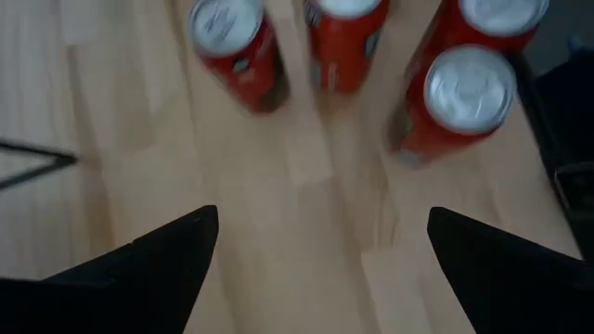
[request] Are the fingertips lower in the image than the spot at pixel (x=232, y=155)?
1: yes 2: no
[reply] 1: yes
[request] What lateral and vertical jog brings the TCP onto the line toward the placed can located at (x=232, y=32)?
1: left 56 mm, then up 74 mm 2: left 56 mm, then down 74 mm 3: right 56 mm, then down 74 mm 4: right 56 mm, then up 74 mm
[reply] 1: left 56 mm, then up 74 mm
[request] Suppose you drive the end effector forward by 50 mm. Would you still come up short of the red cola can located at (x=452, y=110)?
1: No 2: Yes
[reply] 2: Yes
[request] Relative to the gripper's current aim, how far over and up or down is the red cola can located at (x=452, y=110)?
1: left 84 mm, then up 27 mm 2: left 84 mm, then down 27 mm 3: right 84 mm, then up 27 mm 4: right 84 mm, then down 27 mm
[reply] 3: right 84 mm, then up 27 mm
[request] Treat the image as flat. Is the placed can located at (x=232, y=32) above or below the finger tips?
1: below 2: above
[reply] 2: above
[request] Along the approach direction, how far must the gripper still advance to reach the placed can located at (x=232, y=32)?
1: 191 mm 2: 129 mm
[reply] 2: 129 mm
